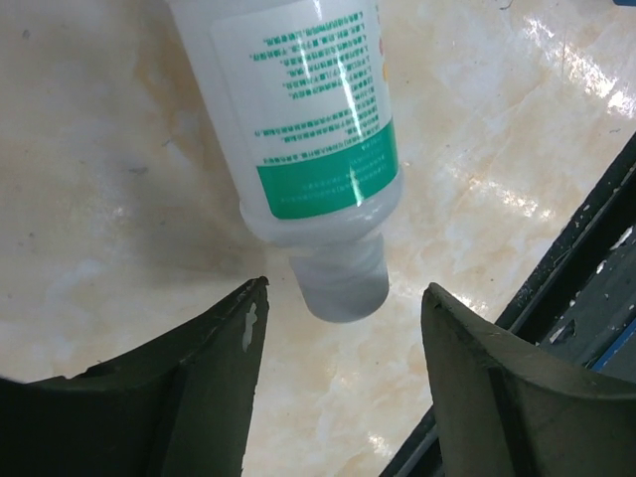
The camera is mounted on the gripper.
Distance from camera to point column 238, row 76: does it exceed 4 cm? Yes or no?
Yes.
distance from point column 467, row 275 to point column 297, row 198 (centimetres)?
12.1 cm.
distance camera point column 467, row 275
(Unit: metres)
0.191 m.
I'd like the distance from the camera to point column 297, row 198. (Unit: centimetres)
9.8 cm.
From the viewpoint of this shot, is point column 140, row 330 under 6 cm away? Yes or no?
No.
